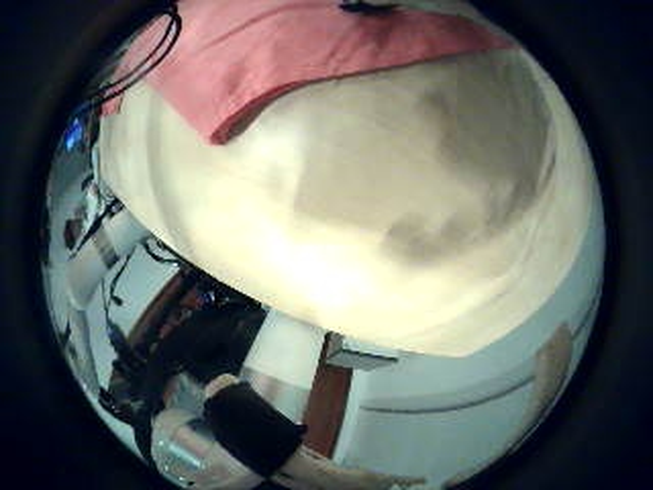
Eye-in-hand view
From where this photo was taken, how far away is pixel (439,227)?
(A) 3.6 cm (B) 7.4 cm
B
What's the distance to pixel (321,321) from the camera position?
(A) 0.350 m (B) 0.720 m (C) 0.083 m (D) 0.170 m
D
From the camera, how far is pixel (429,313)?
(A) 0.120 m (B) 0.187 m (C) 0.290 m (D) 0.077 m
A
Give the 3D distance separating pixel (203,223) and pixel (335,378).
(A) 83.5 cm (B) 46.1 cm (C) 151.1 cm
C
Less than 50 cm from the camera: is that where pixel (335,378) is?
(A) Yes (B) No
B
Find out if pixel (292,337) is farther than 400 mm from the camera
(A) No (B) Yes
A
